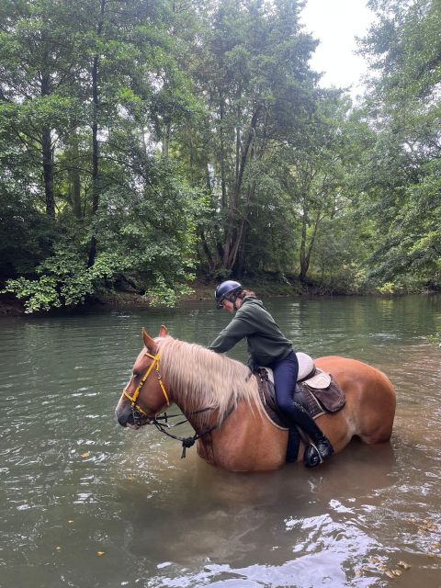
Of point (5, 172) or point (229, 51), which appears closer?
point (5, 172)

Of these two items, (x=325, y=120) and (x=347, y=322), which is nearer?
(x=347, y=322)

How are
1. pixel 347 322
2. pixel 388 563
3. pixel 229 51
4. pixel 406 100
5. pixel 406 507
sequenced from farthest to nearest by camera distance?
pixel 229 51 > pixel 347 322 > pixel 406 100 > pixel 406 507 > pixel 388 563

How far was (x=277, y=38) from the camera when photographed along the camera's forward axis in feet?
97.2

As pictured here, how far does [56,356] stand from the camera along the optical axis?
11.0 m

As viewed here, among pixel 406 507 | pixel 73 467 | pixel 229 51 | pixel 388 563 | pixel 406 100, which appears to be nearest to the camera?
pixel 388 563

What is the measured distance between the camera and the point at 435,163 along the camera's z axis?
12.7 metres

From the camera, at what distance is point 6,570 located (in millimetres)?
3170

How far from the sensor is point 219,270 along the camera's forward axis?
35.0 meters

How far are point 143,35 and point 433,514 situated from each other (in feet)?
71.1

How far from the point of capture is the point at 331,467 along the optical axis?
16.2 feet

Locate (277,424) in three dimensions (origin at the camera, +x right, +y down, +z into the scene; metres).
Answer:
(0.65, 1.49, 4.63)

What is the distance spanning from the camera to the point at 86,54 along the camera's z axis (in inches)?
734

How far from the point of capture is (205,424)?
4.55 m

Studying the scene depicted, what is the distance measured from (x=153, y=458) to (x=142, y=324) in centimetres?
1192

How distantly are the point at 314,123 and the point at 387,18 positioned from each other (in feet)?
41.4

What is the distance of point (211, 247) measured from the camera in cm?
3778

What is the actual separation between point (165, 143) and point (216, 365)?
96.9 ft

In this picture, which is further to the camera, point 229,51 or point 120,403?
point 229,51

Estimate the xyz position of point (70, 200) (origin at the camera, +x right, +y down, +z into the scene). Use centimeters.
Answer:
(-975, -605, 2625)

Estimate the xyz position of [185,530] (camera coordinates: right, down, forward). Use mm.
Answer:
(-323, 2158, 3691)

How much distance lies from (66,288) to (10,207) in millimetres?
4386

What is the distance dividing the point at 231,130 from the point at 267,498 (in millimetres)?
32421
